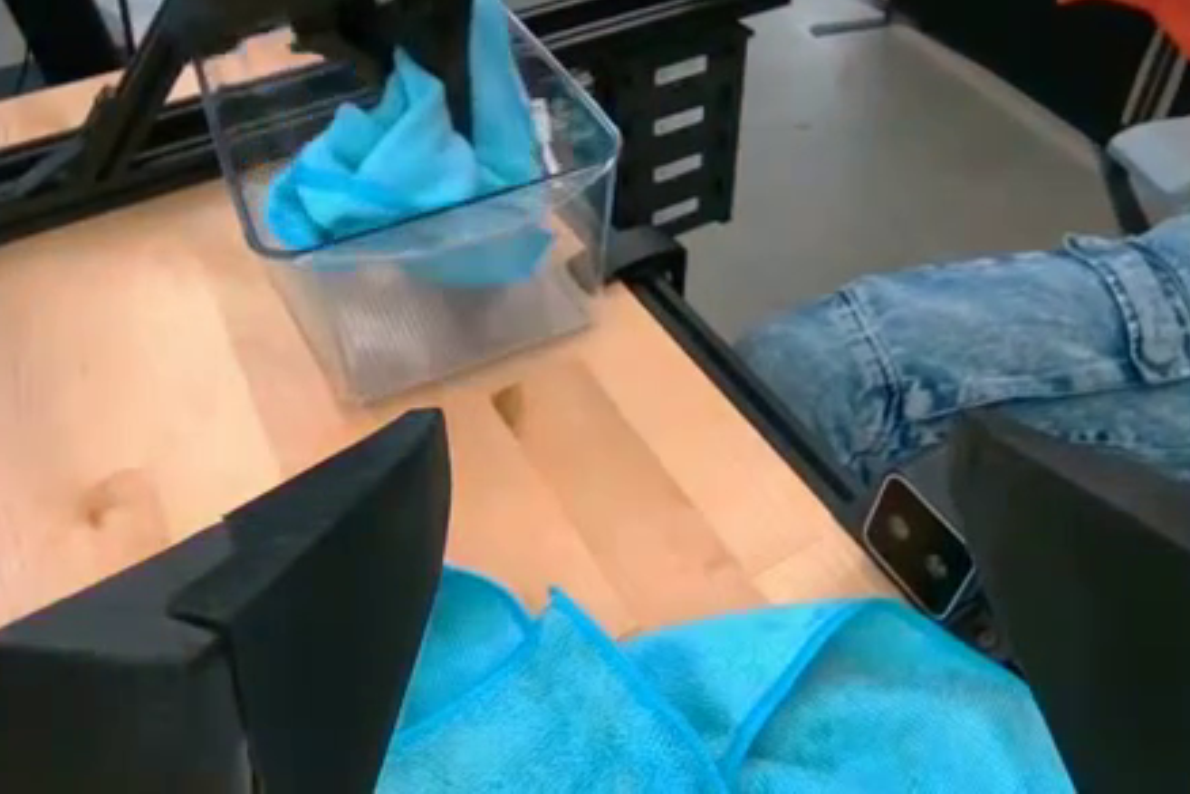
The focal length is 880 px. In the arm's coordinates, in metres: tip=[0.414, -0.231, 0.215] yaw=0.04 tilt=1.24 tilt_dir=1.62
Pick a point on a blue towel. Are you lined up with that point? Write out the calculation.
Blue towel: pixel (400, 159)
Where the gripper would land if it went straight down: below the image
Gap right in the image: about -0.104 m
Gap up in the image: about 0.244 m
Image right, in the arm's axes = (cos(yaw), sin(yaw)) = (cos(0.04), sin(0.04)) = (0.999, 0.040)
Image up, in the arm's axes = (-sin(yaw), cos(yaw)) = (-0.040, 0.999)
Move = gap right * image right + gap up * image up = -0.104 * (0.999, 0.040) + 0.244 * (-0.040, 0.999) = (-0.114, 0.240) m
Goal = tip + move = (0.414, -0.231) + (-0.114, 0.240) = (0.300, 0.009) m
Length of the move = sqrt((-0.114)^2 + 0.240^2) = 0.266 m
Lined up (within 0.02 m)? 0.266 >= 0.02, so no
